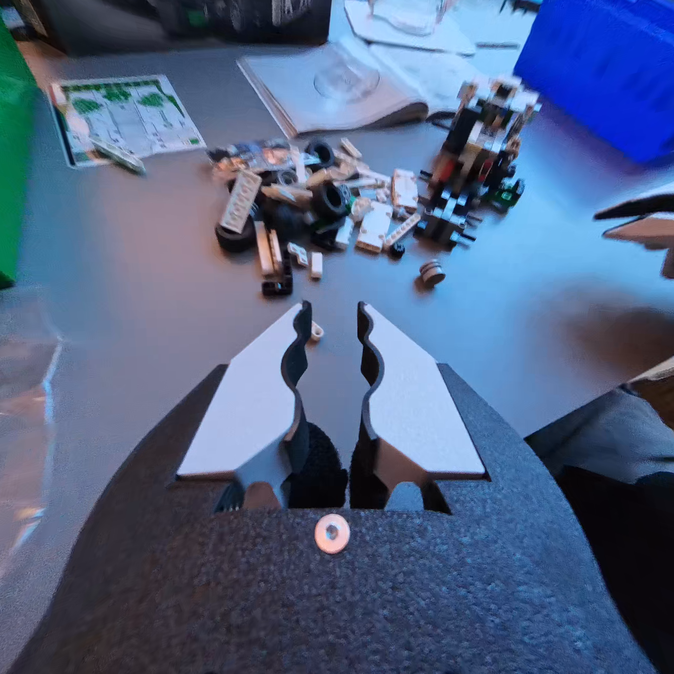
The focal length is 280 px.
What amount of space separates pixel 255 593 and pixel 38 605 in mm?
165

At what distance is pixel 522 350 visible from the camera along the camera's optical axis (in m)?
0.22

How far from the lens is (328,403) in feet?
0.60

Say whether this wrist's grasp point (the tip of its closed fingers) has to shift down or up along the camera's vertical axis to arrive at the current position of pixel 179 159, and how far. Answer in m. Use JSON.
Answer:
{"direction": "up", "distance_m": 0.155}

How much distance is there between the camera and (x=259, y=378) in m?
0.09

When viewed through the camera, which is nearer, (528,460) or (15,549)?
(528,460)

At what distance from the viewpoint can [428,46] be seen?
1.581 feet

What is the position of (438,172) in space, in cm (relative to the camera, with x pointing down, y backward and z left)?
(-17.9, -30.8, -11.1)

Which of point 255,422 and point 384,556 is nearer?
point 384,556

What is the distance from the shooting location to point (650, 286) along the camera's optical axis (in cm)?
28.0

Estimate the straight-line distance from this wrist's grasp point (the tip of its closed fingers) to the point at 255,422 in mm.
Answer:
89

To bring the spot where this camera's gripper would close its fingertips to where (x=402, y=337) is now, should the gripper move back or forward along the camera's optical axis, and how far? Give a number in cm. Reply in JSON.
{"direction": "back", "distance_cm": 4.4}

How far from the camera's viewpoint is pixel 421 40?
489 millimetres

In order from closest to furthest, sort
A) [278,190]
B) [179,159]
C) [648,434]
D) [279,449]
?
[279,449]
[278,190]
[179,159]
[648,434]

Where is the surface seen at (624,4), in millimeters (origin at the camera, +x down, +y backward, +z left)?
(-556, -473, -481)

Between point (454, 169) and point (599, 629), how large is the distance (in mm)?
349

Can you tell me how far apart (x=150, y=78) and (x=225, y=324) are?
13.52 inches

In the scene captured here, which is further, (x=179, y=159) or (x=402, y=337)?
(x=179, y=159)

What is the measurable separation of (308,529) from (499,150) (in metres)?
0.35

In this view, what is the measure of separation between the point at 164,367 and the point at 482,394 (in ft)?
0.71

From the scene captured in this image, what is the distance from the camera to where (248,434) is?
0.07 meters

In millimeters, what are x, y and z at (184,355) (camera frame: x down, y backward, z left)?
(12, -185, 100)

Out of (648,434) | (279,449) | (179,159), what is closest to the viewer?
(279,449)

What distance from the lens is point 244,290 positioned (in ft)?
0.70

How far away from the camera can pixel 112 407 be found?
0.541 feet

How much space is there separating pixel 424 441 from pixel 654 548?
0.26 m

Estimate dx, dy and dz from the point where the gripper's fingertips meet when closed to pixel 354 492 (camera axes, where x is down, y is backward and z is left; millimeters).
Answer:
(103, -9, -10)
